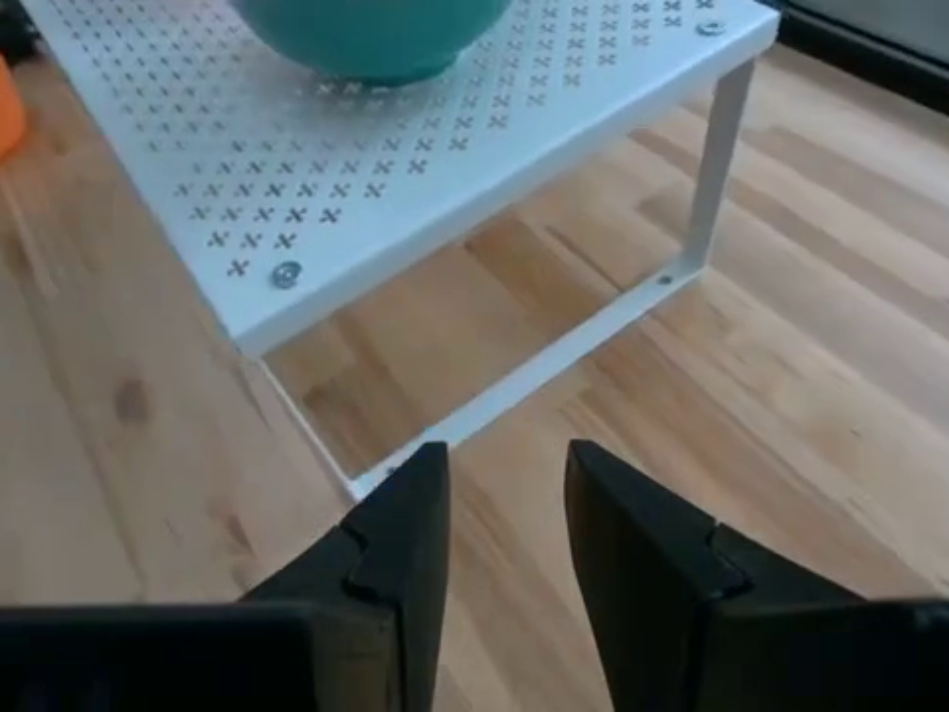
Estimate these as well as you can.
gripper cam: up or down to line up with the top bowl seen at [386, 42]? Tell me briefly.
In the picture, up.
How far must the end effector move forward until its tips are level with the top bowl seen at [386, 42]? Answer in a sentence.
The top bowl seen at [386, 42] is 12.0 cm ahead.
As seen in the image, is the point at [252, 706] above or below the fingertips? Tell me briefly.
The point at [252, 706] appears below the fingertips in the image.
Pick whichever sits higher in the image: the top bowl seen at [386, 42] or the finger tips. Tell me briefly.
The top bowl seen at [386, 42] is higher in the image.
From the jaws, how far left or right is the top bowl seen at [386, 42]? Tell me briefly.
Should be 3.2 cm left.
